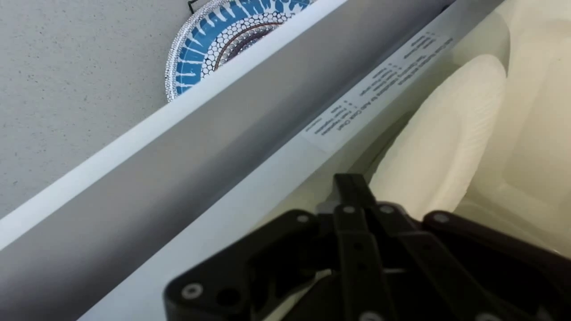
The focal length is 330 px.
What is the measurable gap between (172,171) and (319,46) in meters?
0.115

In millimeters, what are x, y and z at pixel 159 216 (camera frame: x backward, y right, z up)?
(-184, -72, -31)

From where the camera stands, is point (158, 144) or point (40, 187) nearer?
point (158, 144)

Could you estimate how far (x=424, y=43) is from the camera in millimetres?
226

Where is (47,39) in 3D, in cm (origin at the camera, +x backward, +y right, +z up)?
(-52.3, -38.4, 19.6)

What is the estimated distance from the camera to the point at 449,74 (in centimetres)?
23.0

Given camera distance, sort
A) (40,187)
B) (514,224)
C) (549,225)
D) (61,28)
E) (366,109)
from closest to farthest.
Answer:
(366,109)
(549,225)
(514,224)
(61,28)
(40,187)

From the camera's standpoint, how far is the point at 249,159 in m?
0.209

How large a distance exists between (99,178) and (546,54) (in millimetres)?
336

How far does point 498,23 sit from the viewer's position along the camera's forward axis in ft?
0.797

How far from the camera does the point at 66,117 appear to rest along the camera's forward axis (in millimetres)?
595

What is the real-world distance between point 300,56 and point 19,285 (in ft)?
0.602

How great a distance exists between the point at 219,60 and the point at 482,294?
629mm

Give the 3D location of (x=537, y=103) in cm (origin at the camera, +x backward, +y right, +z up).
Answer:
(-30.7, 23.3, 5.5)

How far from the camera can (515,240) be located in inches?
4.28

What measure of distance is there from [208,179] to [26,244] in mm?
89

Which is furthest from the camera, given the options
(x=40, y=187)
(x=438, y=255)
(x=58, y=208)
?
(x=40, y=187)

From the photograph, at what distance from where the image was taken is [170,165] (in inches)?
6.80

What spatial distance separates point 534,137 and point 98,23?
0.651 metres

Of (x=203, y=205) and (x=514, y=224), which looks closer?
(x=203, y=205)

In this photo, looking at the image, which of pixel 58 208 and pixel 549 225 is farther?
pixel 549 225

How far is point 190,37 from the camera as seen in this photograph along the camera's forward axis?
2.103 feet

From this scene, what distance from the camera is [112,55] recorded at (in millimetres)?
596
